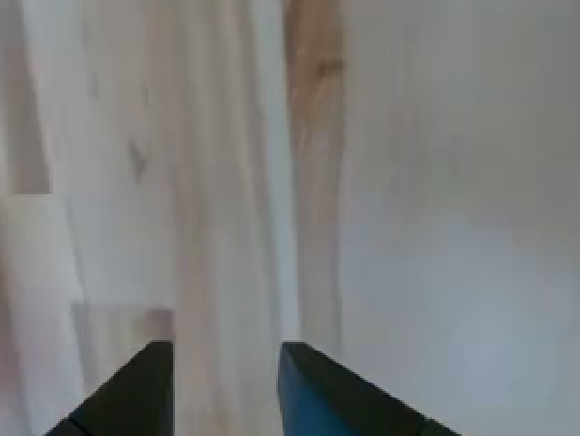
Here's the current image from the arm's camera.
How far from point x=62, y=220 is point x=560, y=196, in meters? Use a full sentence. distance from point x=560, y=196 to point x=62, y=220 is roughly 0.151 meters
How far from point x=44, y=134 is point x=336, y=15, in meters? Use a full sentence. distance from point x=336, y=15 to point x=44, y=134 is roughly 0.105 meters
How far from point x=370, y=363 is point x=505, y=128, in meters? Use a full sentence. distance from point x=505, y=128 to point x=370, y=363 is roughly 0.072 meters
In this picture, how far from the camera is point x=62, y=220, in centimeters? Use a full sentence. Relative to the camera, point x=62, y=220 sits at a depth of 20.6 centimeters.
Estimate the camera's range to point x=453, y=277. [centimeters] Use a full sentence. Looking through the camera, point x=453, y=277 is about 16.5 centimeters away.
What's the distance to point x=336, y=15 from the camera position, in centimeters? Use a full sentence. Point x=336, y=15 sits 16.1 centimeters from the camera.
